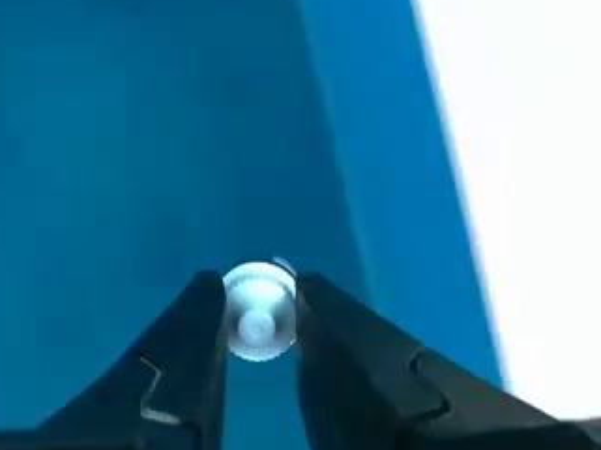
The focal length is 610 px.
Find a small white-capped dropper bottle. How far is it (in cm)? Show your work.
Pixel: (259, 312)
Opposite edges: (260, 263), (260, 360)
Size in pixels = 360 - 263 = 97 px
Real size ≈ 1.6 cm
Depth = focal length * real size / size in pixels = 610 * 1.6 / 97 = 10.1 cm
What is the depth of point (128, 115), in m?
0.180
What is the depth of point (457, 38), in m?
0.175
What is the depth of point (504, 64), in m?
0.175
